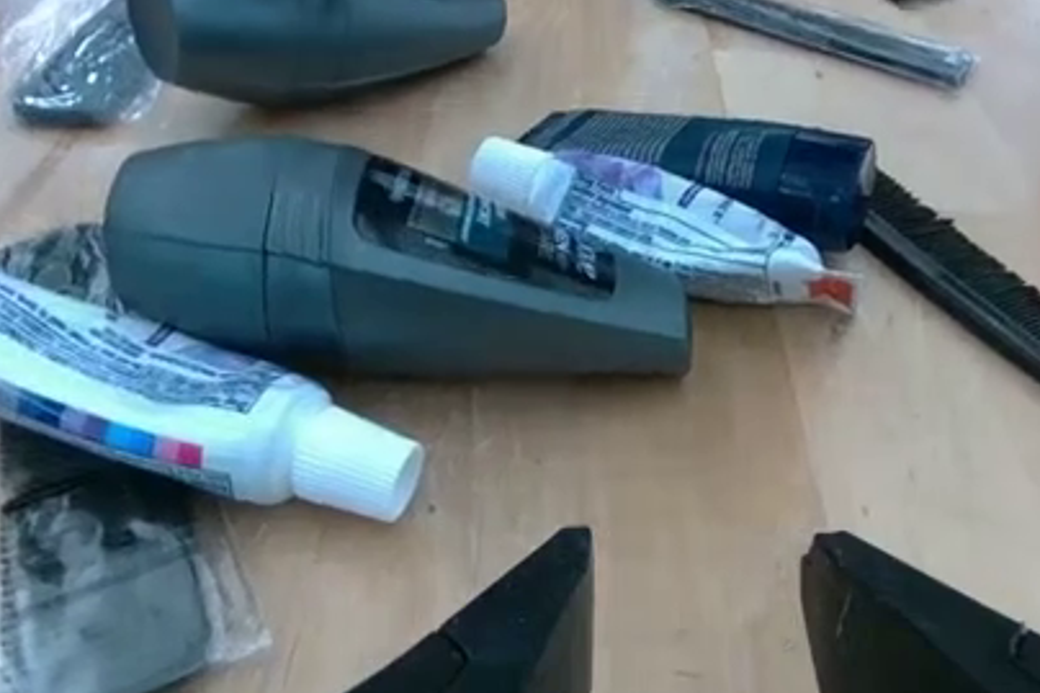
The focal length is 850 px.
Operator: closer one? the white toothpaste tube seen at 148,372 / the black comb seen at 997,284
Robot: I'd say the white toothpaste tube.
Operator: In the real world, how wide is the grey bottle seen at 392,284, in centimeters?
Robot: The grey bottle seen at 392,284: about 4.0 cm.
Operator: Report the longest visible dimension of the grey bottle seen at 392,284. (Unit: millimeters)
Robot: It measures roughly 109 mm.
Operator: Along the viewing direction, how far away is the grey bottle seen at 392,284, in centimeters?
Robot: Approximately 15.0 cm.
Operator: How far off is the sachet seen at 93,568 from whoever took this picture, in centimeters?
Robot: About 13.9 cm from the camera.
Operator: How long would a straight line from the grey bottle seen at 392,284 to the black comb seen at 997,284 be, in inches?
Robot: Straight line: 5.9 in.
